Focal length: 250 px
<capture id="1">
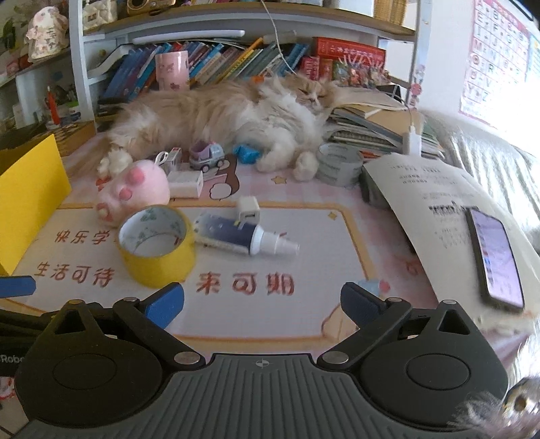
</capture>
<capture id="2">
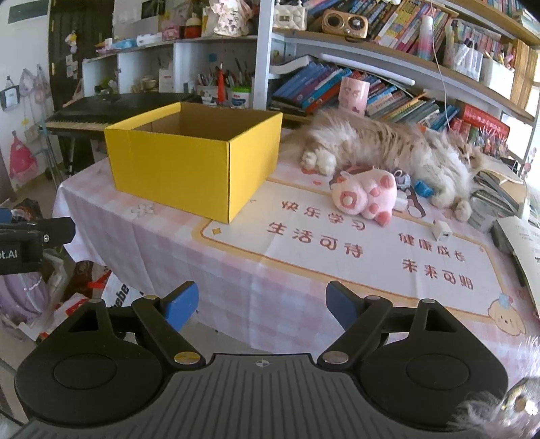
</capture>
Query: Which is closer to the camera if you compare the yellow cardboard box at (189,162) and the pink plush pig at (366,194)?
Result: It looks like the yellow cardboard box is nearer.
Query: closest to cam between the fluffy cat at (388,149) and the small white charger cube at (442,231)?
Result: Closer: the small white charger cube
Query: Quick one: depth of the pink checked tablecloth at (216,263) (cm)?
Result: 29.5 cm or so.
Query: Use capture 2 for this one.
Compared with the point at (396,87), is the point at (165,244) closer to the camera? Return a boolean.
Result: true
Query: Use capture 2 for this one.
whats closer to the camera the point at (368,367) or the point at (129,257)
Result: Closer: the point at (368,367)
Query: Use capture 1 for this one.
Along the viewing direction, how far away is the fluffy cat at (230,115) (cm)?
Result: Approximately 42.4 cm.
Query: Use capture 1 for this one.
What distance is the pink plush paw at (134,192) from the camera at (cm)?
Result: Somewhere near 27.0 cm.
